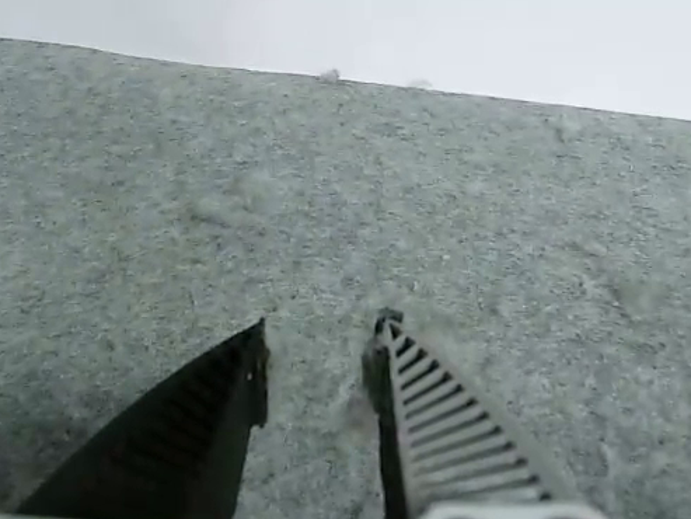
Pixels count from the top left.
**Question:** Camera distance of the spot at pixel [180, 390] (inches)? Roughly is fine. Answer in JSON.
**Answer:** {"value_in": 4}

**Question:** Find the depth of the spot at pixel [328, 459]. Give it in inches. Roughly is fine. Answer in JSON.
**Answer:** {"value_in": 9}

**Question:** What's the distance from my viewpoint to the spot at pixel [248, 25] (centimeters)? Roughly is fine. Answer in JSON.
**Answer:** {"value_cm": 42}

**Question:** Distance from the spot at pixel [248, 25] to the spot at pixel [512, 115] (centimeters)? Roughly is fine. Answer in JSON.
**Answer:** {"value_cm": 19}

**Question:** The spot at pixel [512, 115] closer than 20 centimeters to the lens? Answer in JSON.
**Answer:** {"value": false}

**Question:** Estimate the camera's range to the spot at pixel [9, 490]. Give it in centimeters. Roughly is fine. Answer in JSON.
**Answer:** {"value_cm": 20}

